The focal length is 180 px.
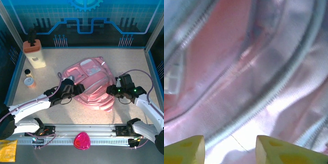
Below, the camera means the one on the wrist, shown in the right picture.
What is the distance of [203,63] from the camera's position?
0.503 feet

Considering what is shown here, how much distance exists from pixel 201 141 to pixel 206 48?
0.09 meters

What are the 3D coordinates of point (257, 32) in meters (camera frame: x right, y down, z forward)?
(0.009, -0.040, 0.144)

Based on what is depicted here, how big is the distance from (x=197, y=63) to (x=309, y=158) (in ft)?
0.39

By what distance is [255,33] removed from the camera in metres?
0.14

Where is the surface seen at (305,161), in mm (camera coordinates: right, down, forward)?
(22, 30, 70)

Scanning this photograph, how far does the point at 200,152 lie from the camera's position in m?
0.08

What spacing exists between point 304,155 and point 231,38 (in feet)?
0.34

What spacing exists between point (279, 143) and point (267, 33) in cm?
9.1

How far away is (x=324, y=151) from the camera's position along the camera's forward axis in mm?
179

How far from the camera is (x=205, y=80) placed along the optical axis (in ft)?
0.51

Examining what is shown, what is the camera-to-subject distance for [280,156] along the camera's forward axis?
2.80 inches

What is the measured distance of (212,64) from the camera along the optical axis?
0.15 meters

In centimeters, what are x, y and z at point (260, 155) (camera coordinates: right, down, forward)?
(0.6, 3.3, 8.2)

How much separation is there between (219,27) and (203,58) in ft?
0.10

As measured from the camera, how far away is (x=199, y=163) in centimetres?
8.0

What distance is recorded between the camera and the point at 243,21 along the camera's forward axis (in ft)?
0.47

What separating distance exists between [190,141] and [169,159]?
14 millimetres
